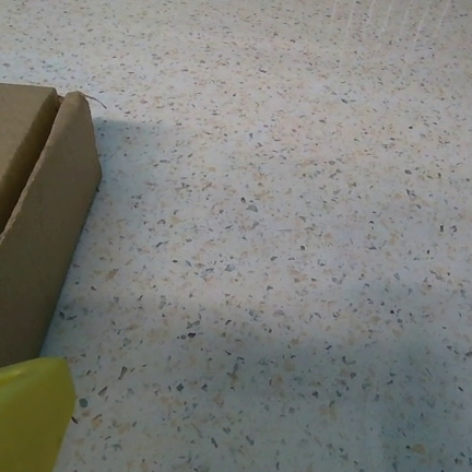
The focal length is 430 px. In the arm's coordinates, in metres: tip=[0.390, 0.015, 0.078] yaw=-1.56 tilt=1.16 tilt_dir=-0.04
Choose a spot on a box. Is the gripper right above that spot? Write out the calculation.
Box: at (14, 167)
Where the gripper would land: (261, 449)
Offset right in the picture ≈ -0.090 m
Offset up in the picture ≈ 0.074 m
Picture right, in the arm's axes = (cos(yaw), sin(yaw)) = (cos(-1.56), sin(-1.56)) = (0.011, -1.000)
Picture up, in the arm's axes = (-sin(yaw), cos(yaw)) = (1.000, 0.011)
Move = offset right · picture right + offset up · picture up = -0.090 · (0.011, -1.000) + 0.074 · (1.000, 0.011) = (0.073, 0.091) m
New position = tip + move = (0.390, 0.015) + (0.073, 0.091) = (0.463, 0.106) m
Length of the move = √(0.073² + 0.091²) = 0.117 m
Lined up (within 0.02 m)? 0.117 ≥ 0.02, so no
